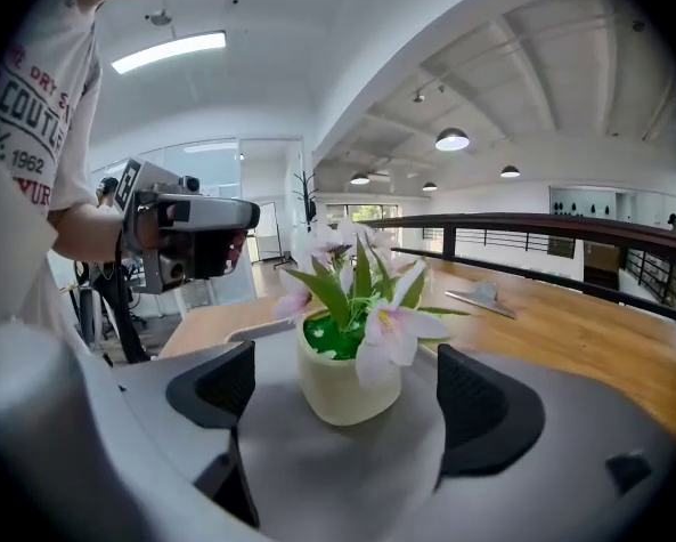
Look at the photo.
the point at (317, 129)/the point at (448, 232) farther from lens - The point at (317, 129).
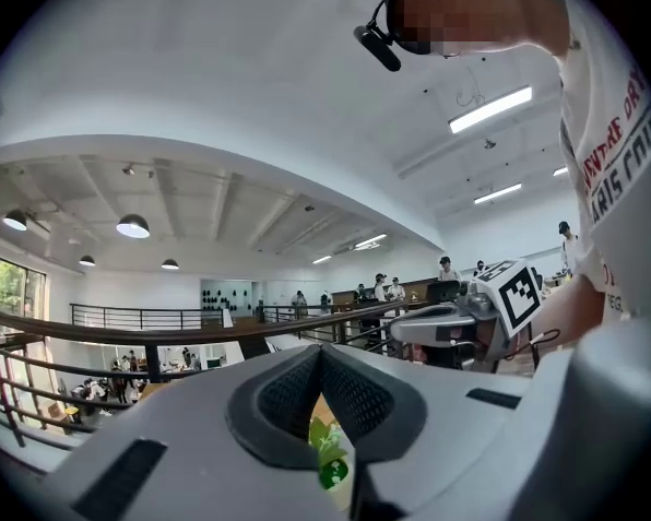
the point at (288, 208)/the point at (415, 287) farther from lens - The point at (415, 287).
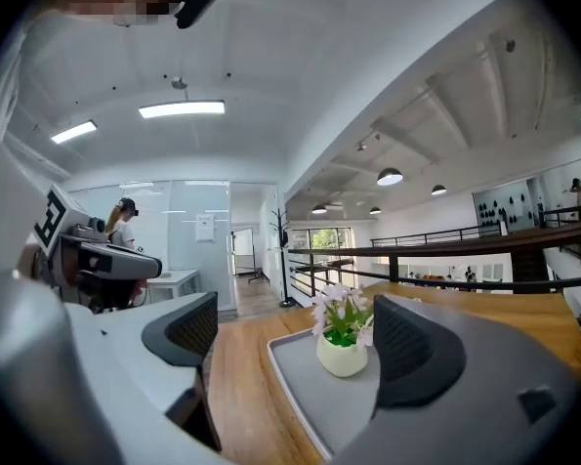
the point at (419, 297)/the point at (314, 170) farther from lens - The point at (314, 170).
